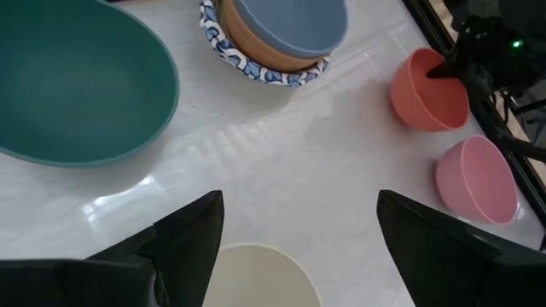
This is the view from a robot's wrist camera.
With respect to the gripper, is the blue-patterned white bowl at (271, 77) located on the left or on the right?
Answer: That's left.
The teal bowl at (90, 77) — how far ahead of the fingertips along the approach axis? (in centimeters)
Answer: Around 19.1 cm forward.
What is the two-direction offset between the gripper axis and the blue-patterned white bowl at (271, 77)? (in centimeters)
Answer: Aligning the claw with the blue-patterned white bowl at (271, 77) in the tool frame takes 1.5 cm left and 3.0 cm up.
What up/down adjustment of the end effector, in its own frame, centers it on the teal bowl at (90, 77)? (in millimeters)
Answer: The up/down move of the end effector in its own frame that lines it up with the teal bowl at (90, 77) is 35 mm up.
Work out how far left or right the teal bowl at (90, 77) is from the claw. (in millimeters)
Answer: Best guess: 199 mm left.
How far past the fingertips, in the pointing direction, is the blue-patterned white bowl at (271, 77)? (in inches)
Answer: The blue-patterned white bowl at (271, 77) is 9.9 in ahead.
